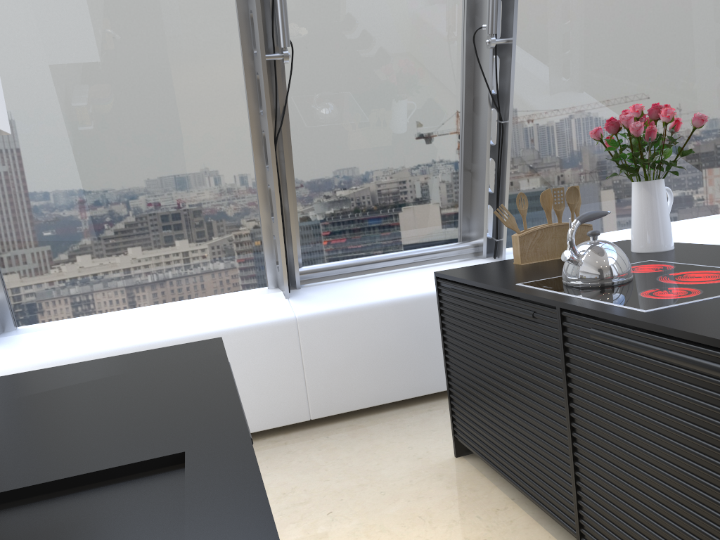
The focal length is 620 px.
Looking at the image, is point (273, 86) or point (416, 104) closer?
point (273, 86)

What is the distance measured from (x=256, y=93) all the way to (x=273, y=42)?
34 cm

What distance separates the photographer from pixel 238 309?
3.41 m

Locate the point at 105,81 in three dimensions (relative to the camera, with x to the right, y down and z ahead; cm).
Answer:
(-128, -95, 312)

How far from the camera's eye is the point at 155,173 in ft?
11.0

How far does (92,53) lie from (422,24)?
1738 millimetres

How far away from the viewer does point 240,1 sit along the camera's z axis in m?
3.14

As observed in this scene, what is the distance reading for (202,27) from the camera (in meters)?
3.16

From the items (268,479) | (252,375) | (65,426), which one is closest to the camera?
(65,426)

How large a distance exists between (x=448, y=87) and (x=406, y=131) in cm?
35

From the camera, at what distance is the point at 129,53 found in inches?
122

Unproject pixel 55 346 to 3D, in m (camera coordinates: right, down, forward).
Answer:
(-1.52, 0.38, 3.12)

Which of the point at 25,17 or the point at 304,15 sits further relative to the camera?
the point at 304,15

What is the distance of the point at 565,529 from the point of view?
2004 millimetres

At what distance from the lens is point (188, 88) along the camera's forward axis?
325 cm

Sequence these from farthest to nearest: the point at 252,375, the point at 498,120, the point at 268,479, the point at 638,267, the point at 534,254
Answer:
the point at 498,120
the point at 252,375
the point at 268,479
the point at 534,254
the point at 638,267

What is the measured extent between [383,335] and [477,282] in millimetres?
1209

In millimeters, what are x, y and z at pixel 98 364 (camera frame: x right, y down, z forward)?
(-739, 267, 1760)

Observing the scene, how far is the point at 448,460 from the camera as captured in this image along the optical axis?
2.81 m

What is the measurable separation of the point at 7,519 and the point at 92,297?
278 centimetres

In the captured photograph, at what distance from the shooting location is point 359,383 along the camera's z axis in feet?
11.3

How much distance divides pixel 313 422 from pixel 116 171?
173 cm

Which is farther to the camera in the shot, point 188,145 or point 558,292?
point 188,145
